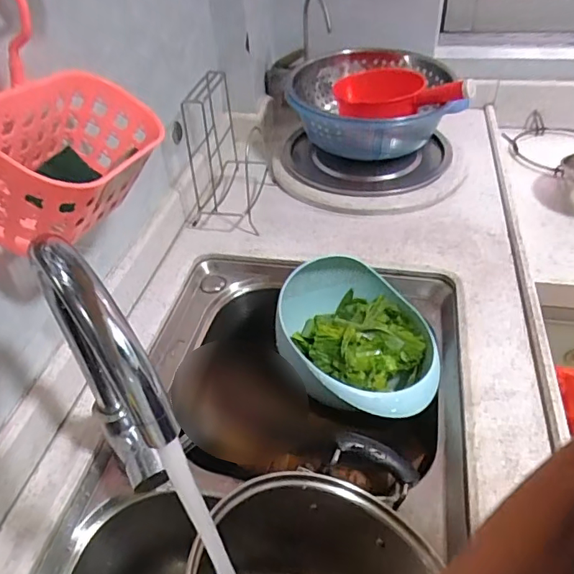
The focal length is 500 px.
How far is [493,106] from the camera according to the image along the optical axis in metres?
1.125

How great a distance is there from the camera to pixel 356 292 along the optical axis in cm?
77.5

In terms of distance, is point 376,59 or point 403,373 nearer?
point 403,373

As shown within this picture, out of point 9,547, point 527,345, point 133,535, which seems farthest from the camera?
point 527,345

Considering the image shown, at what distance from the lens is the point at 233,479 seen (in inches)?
22.42

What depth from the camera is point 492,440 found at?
1.760 feet

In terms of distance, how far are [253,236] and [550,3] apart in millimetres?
871

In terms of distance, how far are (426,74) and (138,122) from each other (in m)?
0.689

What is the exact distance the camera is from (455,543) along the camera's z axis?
0.519 metres

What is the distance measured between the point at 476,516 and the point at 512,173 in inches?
29.64

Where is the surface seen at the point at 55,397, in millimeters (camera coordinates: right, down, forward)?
(-265, 127, 571)

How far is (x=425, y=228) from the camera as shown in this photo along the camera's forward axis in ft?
2.701

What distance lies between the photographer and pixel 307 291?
75.9 cm

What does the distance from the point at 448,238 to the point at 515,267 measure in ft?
0.366

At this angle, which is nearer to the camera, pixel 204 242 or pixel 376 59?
pixel 204 242

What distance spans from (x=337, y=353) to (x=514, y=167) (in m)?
0.648

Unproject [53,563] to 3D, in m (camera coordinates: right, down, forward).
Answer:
(-0.234, 0.277, 0.498)

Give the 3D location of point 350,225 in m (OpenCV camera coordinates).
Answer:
(0.108, -0.104, 0.845)

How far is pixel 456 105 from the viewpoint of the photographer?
86.6 cm

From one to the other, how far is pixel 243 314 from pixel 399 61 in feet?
2.112

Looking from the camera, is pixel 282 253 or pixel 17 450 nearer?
pixel 17 450

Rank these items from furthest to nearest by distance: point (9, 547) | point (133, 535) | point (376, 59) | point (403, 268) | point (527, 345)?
point (376, 59) → point (403, 268) → point (527, 345) → point (133, 535) → point (9, 547)

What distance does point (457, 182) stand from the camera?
0.899m
